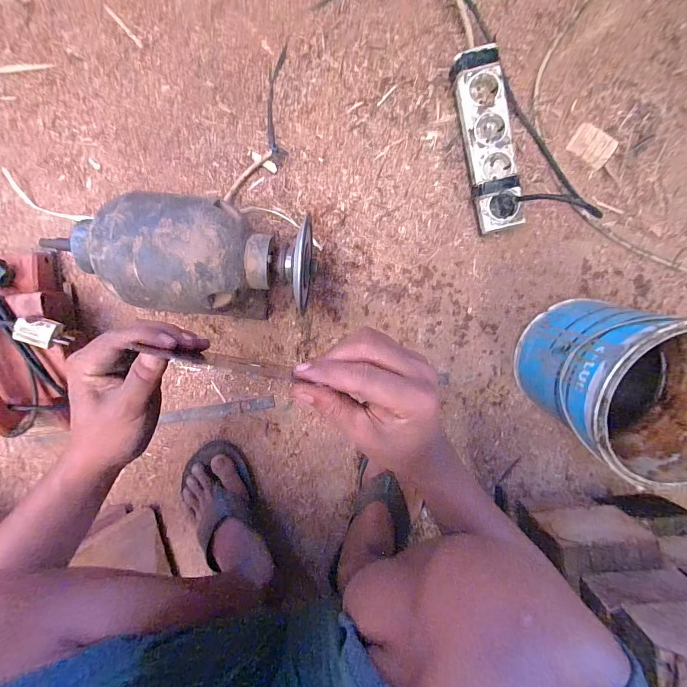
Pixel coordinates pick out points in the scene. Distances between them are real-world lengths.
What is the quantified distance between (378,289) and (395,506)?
0.324 meters

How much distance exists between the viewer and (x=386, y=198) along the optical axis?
560 millimetres

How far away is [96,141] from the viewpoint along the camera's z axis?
566 mm

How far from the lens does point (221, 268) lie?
38.7cm

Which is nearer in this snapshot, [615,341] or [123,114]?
[615,341]

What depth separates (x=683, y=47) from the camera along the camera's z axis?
557 millimetres

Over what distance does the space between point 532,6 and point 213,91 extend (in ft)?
1.671

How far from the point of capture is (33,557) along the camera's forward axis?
283 millimetres

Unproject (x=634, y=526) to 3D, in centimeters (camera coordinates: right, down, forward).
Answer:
(36.8, 23.1, 45.1)

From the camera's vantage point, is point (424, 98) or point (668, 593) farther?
point (424, 98)

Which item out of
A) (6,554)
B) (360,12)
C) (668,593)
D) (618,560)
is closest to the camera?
(6,554)

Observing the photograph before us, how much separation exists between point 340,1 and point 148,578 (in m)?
0.795

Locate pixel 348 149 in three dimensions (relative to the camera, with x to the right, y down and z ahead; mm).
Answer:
(9, -306, 561)

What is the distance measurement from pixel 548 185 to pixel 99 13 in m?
0.759

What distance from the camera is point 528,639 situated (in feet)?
0.491

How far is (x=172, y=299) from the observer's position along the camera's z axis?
1.307 ft

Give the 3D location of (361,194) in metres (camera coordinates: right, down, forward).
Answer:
(0.028, -0.233, 0.560)

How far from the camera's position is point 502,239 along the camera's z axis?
1.873 ft

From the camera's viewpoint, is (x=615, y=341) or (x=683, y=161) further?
(x=683, y=161)

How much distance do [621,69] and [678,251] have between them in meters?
0.300

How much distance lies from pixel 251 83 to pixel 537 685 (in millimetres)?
721

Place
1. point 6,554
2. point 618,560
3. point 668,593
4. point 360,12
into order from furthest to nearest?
1. point 360,12
2. point 618,560
3. point 668,593
4. point 6,554

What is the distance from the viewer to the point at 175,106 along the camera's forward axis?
1.838 ft
